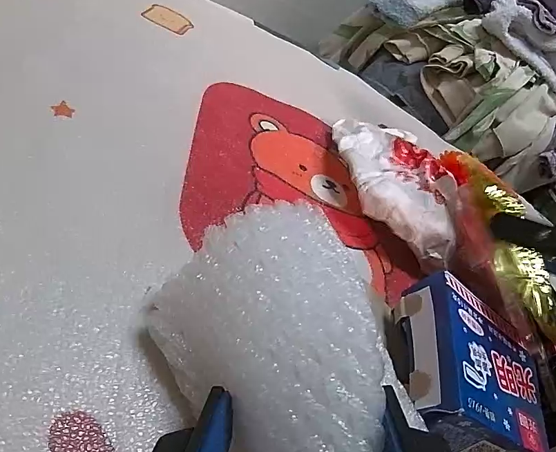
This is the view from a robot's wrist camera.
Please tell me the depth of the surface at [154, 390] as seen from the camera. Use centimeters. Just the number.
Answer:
12.6
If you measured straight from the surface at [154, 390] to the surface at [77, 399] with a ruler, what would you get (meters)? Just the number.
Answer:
0.026
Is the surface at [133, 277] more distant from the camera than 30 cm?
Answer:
no
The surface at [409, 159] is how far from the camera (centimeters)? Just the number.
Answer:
26.8
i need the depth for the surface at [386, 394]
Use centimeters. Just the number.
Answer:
10.0
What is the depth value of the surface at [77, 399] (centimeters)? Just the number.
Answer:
11.0
